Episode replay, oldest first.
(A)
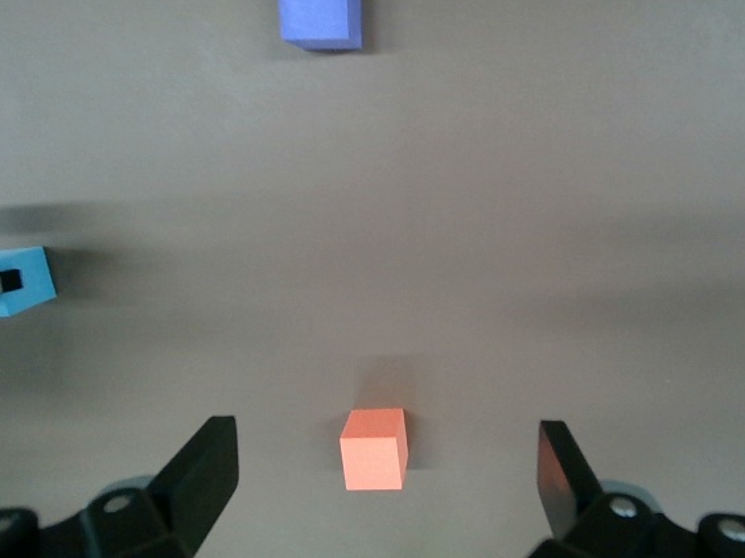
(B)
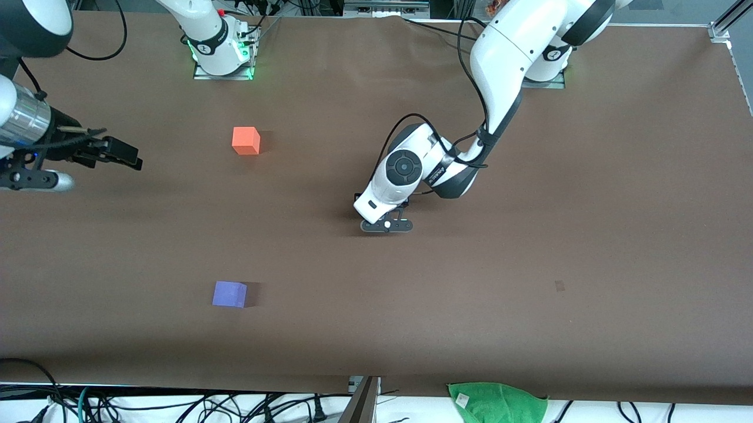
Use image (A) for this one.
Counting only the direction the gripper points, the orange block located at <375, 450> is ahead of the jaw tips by 0.344 m.
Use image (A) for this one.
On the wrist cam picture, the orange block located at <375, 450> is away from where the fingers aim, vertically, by 0.196 m down.
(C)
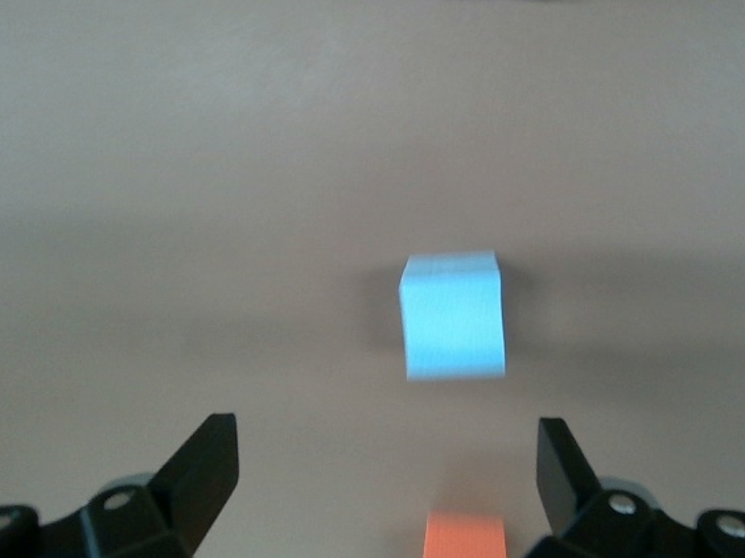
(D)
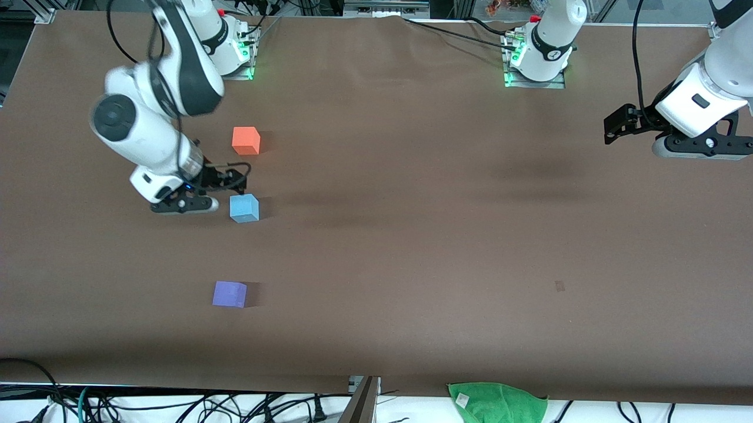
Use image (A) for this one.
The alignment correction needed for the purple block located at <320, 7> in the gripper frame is 0.075 m to the left and 0.227 m up.
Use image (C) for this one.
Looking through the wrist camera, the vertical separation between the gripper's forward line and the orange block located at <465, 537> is 0.184 m down.
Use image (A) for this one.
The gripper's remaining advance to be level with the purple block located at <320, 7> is 0.293 m.
